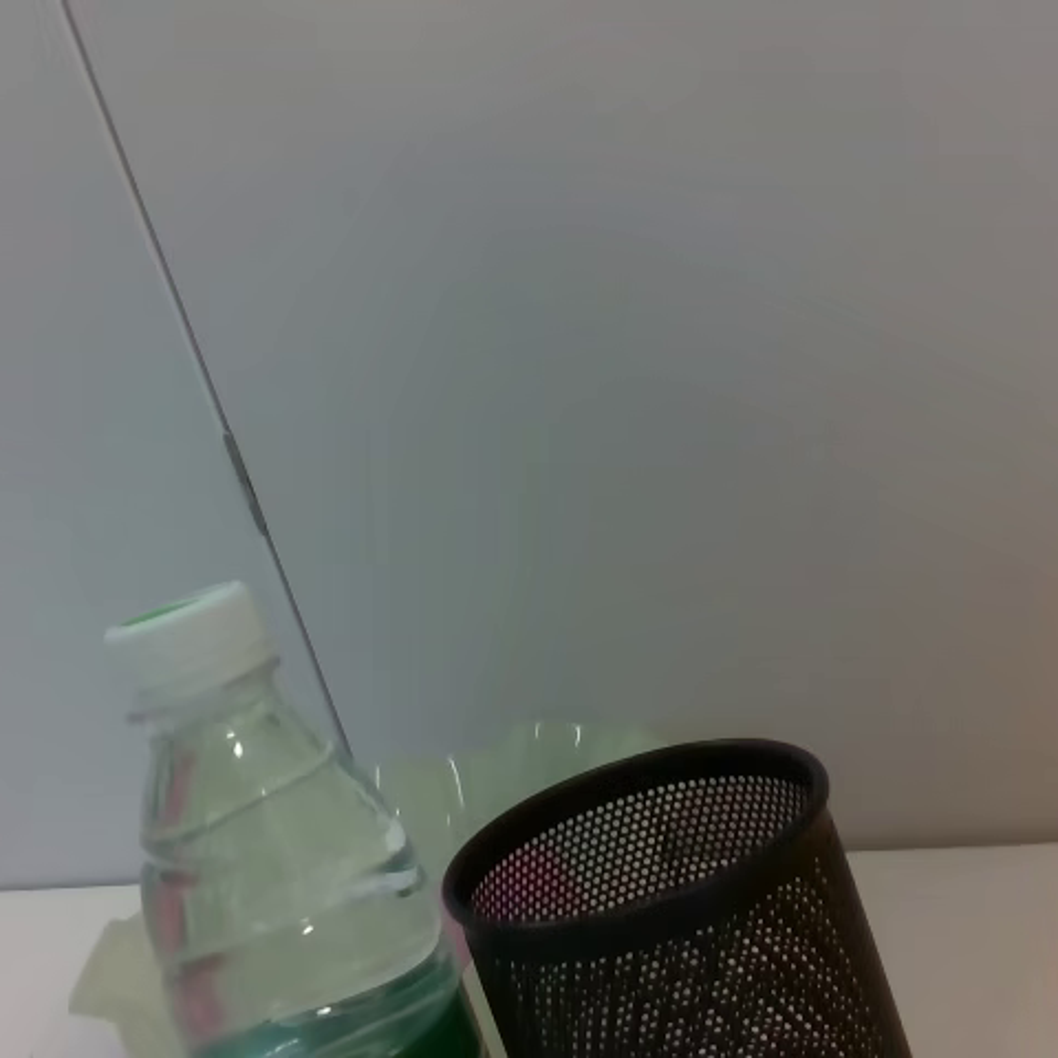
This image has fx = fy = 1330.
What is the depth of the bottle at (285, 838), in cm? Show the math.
True size ≈ 5.2 cm
Opposite edges: (141, 880), (389, 809)
Size in pixels = √((389 − 141)² + (880 − 809)²) = 258 px
Distance = focal length × true size ÷ size in pixels = 1330 × 5.2 ÷ 258 = 26.8 cm
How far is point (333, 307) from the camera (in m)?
0.52
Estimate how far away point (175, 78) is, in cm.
53.2
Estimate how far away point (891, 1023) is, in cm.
27.1
